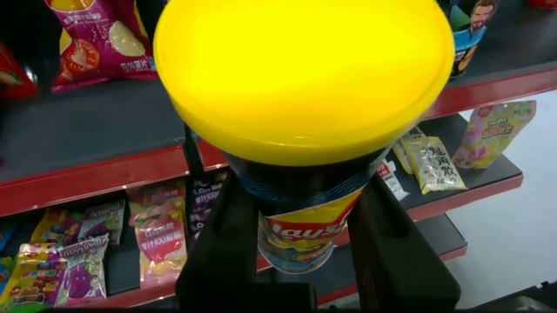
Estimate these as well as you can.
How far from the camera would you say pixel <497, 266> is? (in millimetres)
1162
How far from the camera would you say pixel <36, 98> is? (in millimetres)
425
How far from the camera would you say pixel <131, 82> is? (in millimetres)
443
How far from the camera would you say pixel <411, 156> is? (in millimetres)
837
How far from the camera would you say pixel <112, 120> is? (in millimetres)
383
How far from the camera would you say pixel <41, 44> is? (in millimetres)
478
